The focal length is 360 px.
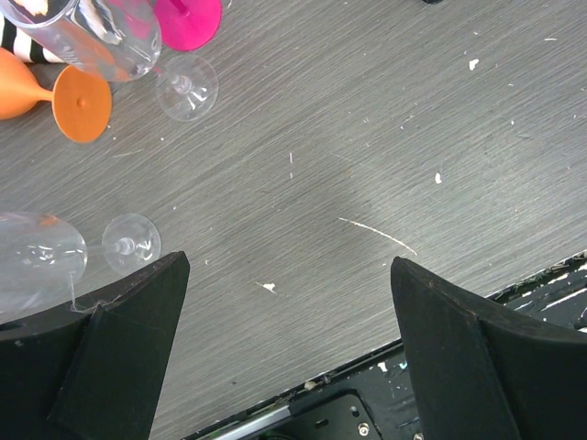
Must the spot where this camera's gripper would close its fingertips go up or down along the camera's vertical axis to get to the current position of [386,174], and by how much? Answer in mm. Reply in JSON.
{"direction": "up", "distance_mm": 61}

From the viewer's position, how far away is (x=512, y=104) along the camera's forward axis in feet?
1.032

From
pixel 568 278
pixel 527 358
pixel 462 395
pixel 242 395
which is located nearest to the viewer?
pixel 527 358

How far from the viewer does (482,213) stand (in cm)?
32.0

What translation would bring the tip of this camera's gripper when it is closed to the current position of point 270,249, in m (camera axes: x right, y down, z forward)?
(-0.021, 0.011, 0.205)

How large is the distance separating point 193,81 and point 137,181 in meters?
0.120

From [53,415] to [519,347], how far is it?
9.0 cm

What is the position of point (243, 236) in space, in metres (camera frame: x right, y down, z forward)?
(-0.050, 0.015, 0.359)

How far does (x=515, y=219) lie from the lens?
1.036ft

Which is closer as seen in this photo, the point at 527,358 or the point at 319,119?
the point at 527,358

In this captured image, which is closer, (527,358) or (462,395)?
(527,358)

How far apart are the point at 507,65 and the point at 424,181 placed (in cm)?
12.4

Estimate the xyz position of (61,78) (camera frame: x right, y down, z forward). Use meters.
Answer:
(-0.204, -0.126, 0.313)

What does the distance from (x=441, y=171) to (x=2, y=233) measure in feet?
1.099

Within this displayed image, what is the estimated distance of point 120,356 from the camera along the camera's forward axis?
9.2 cm

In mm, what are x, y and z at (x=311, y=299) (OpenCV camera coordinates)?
(17, 75, 348)

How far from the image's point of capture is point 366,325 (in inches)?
13.37

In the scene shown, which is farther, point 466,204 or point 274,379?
point 274,379

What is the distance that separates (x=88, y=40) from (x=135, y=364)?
0.657ft

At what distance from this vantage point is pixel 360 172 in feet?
1.109

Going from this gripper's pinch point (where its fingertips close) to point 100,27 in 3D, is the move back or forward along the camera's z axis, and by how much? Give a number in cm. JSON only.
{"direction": "forward", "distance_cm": 5.8}

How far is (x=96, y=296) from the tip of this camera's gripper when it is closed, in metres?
0.074

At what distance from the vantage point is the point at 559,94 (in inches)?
12.12

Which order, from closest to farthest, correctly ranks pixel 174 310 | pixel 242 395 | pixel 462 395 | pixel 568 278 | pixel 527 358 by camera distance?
pixel 527 358, pixel 462 395, pixel 174 310, pixel 568 278, pixel 242 395

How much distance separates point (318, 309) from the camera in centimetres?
34.7

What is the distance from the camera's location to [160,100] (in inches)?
14.58

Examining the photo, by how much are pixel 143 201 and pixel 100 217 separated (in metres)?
0.055
